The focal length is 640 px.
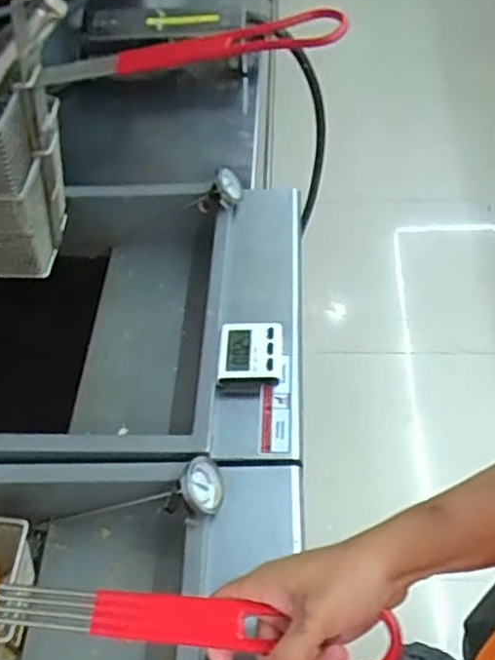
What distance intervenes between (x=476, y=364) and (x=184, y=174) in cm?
99.8

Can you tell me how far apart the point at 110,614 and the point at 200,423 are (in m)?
0.22

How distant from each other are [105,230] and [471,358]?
1.17 meters

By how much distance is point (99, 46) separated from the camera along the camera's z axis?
1.07 m

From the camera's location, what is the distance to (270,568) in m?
0.43

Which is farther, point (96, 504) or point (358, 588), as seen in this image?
point (96, 504)

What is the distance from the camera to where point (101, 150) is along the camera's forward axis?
1.14 meters

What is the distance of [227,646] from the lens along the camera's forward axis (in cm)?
42.3

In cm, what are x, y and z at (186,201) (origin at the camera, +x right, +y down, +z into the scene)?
(-7.9, -16.7, 84.3)

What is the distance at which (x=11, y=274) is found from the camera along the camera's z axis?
770 millimetres

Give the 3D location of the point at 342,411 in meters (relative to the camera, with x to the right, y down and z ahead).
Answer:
(0.266, 0.229, 1.796)

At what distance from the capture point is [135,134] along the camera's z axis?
1.13m

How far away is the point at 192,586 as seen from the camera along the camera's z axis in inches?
21.50

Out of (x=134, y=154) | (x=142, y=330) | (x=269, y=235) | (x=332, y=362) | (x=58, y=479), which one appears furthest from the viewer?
(x=332, y=362)

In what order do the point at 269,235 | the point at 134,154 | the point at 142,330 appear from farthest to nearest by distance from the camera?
the point at 134,154 → the point at 269,235 → the point at 142,330

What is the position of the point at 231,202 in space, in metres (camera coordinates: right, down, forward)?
(-0.020, -0.158, 0.808)

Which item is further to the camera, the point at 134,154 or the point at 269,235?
the point at 134,154

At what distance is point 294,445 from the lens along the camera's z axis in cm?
62.5

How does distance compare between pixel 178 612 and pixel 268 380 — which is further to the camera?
pixel 268 380

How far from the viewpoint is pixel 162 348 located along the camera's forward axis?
2.570ft

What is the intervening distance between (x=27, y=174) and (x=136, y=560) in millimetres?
398

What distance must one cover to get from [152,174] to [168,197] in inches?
13.80

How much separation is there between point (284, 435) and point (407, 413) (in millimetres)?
1263
